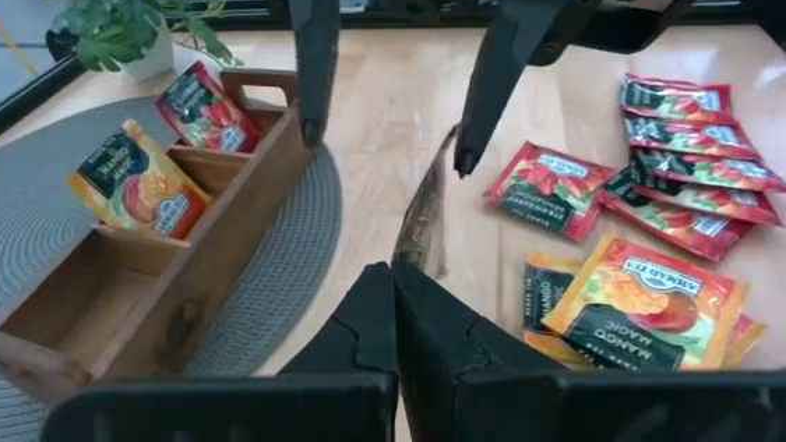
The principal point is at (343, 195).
> Report the vector from the camera to the red tea sachet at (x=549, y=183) as three numbers in cm, with axes x right, y down, z forward.
(13.8, -0.9, 30.1)
